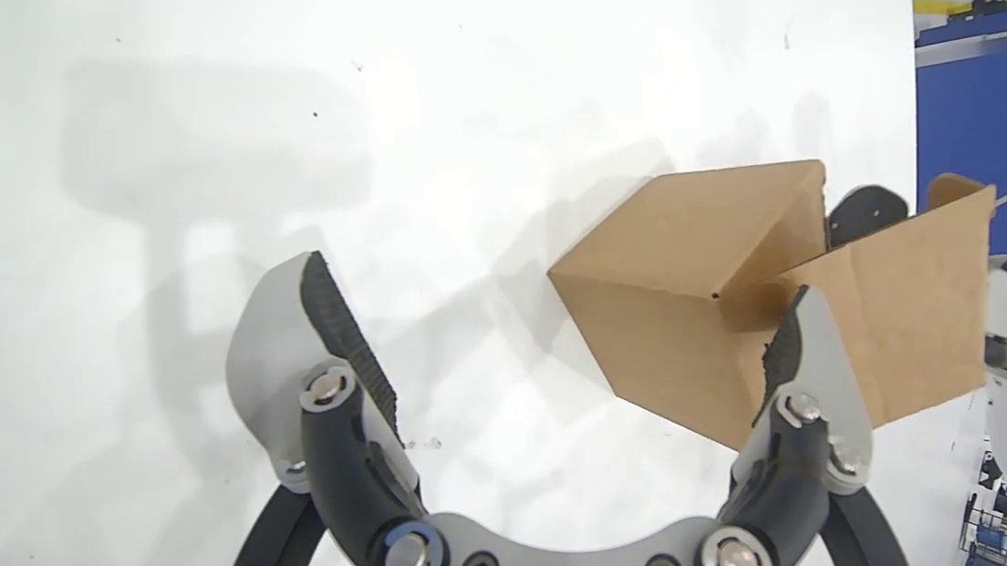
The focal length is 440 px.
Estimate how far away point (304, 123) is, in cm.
12.4
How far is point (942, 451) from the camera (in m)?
4.019
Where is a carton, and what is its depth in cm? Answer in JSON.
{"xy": [676, 299], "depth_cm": 13.1}
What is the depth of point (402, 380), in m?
0.150
